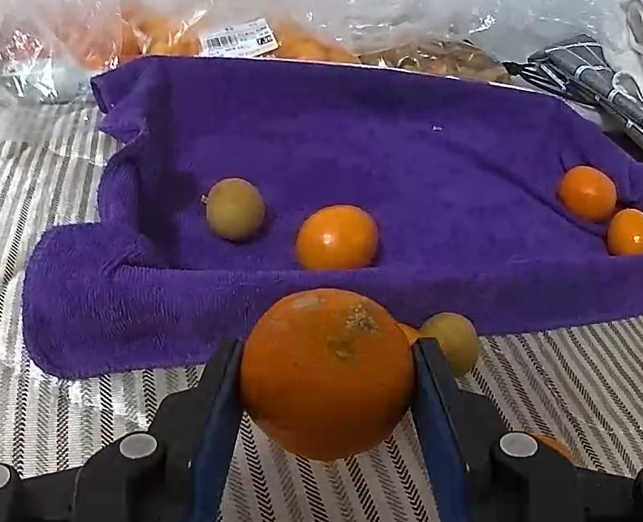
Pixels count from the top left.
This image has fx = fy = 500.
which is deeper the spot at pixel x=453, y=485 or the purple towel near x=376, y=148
the purple towel near x=376, y=148
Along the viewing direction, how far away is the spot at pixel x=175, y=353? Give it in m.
about 0.168 meters
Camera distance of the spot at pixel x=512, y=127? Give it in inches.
about 14.0 inches
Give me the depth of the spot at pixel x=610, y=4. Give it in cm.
about 44.8 centimeters
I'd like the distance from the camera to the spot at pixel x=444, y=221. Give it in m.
about 0.263 meters
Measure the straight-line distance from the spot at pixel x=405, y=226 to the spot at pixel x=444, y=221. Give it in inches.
about 1.0 inches
